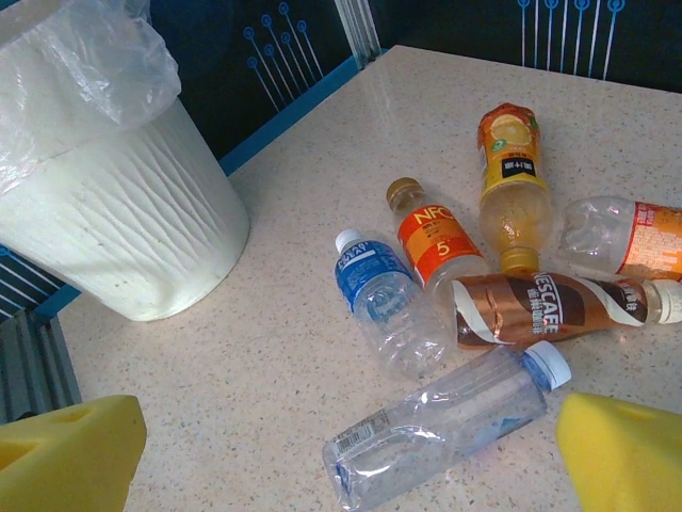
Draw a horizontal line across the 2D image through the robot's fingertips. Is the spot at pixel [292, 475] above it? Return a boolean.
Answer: false
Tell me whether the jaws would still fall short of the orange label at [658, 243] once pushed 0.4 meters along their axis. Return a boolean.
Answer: false
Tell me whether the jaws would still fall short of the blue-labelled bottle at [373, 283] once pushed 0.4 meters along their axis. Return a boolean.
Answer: false
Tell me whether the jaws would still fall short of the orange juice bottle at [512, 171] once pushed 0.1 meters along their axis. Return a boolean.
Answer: true
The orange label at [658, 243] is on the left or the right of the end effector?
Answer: right
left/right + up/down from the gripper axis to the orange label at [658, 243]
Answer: 0.228 meters right, 0.050 meters down
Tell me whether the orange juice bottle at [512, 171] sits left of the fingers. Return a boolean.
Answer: false
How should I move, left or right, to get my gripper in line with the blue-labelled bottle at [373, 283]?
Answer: right
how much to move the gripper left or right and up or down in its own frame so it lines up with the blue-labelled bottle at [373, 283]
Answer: 0.024 meters right, 0.101 meters down
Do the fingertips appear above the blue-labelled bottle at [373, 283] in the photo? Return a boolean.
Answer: false
